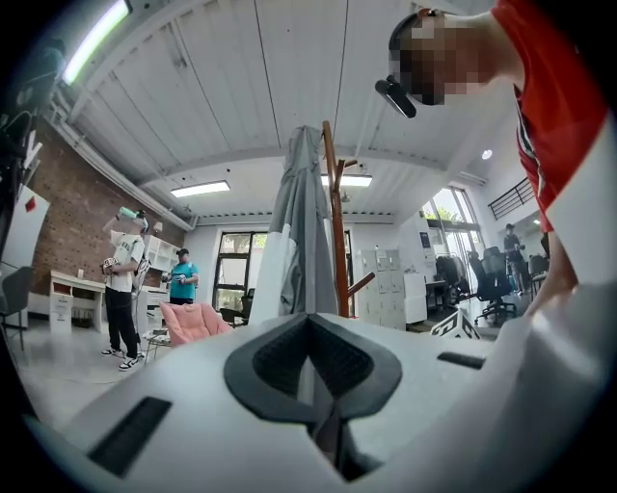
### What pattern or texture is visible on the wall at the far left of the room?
A brick pattern.

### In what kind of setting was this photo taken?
The photo was taken indoors, in a spacious room that resembles an office or workshop.

### What distance is there between the spot at (309, 157) and the stand at (338, 235), in m? No need to be exact.
0.3

### Guess how far the spot at (397, 266) is from the lens. I need it in m. No need to be exact.
3.0

### Camera distance of the spot at (354, 247), in m? No need to be exact.
3.7

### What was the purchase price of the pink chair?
The price of the pink chair cannot be determined from the photo.

### is the stand at (338, 235) further away than 0.16 m from cam
True or false?
True

